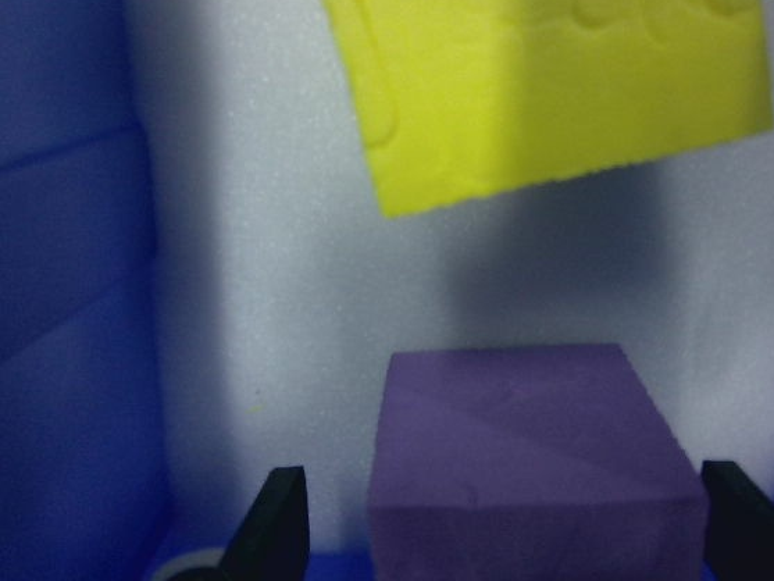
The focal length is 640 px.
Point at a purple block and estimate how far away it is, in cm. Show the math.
Location: (535, 457)
Opposite edges: (374, 462), (689, 462)
Apparent size = 689 - 374 = 315 px
True size: about 5.9 cm
Depth = focal length * true size / apparent size = 640 * 5.9 / 315 = 12.0 cm
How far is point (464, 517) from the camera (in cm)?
11.1
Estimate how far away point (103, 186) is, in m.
0.143
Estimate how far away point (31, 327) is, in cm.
12.5
